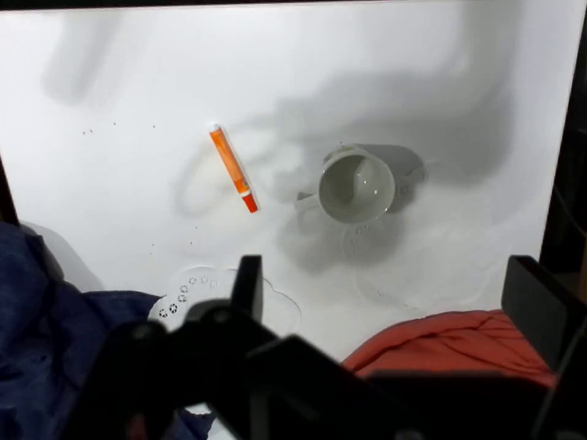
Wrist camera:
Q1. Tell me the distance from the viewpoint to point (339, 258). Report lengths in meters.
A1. 0.686 m

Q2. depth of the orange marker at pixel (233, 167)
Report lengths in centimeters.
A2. 61.3 cm

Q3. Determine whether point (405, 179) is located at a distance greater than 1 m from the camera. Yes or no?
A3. no

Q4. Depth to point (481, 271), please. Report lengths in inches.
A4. 27.7 in

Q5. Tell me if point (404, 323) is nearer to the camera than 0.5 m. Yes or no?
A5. no

